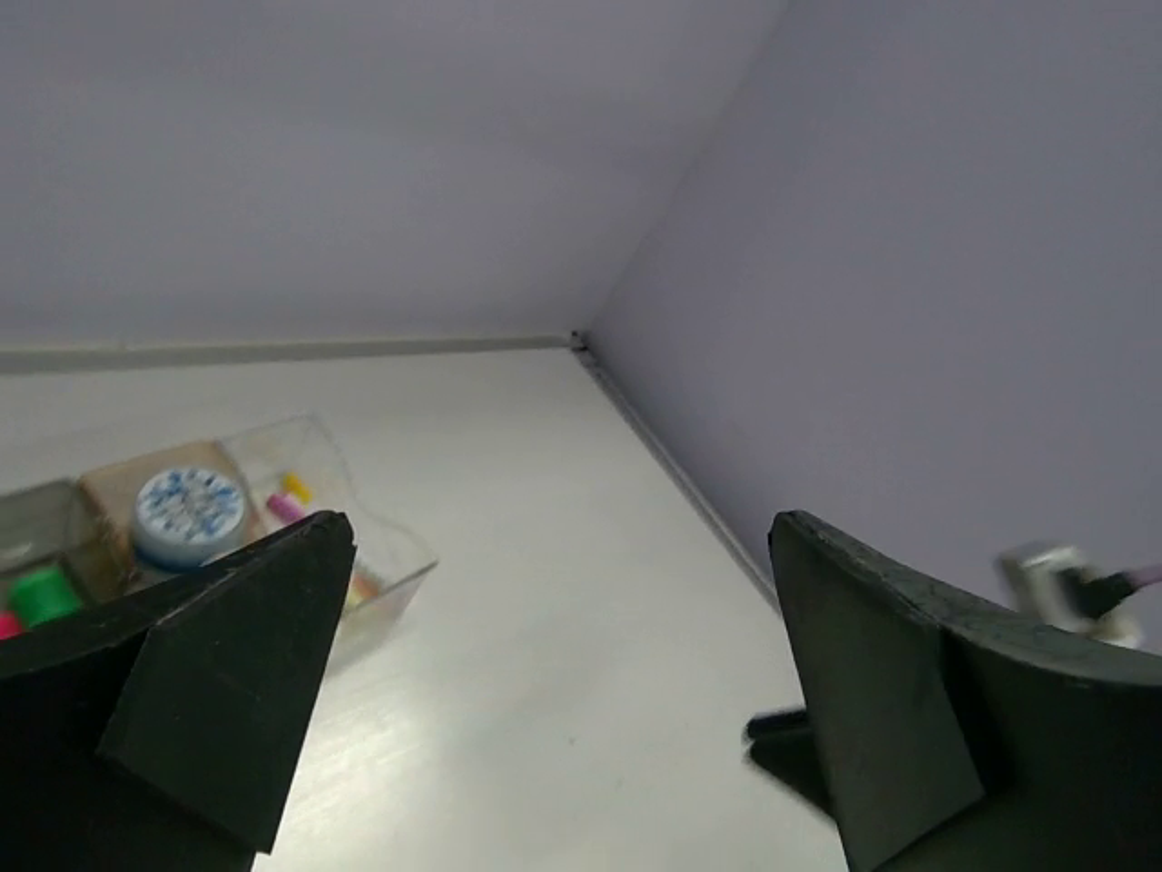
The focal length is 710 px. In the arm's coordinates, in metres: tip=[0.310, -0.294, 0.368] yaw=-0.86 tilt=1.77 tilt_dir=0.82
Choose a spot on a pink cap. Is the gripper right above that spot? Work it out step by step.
Pink cap: pixel (9, 618)
Spot straight below the gripper: below the picture
Error right in the picture ~ -0.186 m
Error up in the picture ~ 0.146 m
Picture right, in the arm's axes = (cos(yaw), sin(yaw)) = (cos(-0.86), sin(-0.86)) = (0.652, -0.758)
Picture up, in the arm's axes = (-sin(yaw), cos(yaw)) = (0.758, 0.652)
Move = error right * picture right + error up * picture up = -0.186 * (0.652, -0.758) + 0.146 * (0.758, 0.652) = (-0.011, 0.236) m
Goal = tip + move = (0.310, -0.294) + (-0.011, 0.236) = (0.299, -0.058) m
Length of the move = sqrt((-0.011)**2 + 0.236**2) = 0.236 m
Lined up (within 0.02 m)? 0.236 >= 0.02, so no
